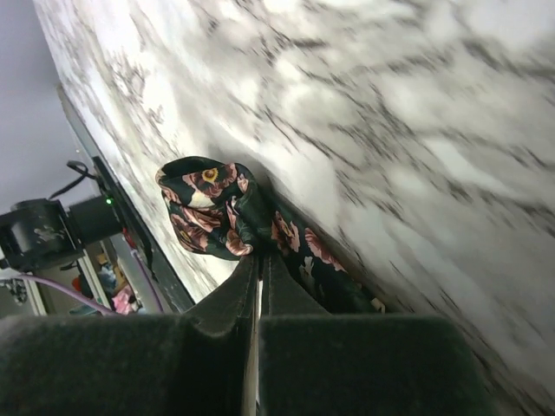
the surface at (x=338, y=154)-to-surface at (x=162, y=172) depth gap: 50 mm
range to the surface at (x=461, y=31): 61 mm
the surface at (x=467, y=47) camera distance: 61 mm
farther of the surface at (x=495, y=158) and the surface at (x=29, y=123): The surface at (x=29, y=123)
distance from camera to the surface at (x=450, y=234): 80 mm
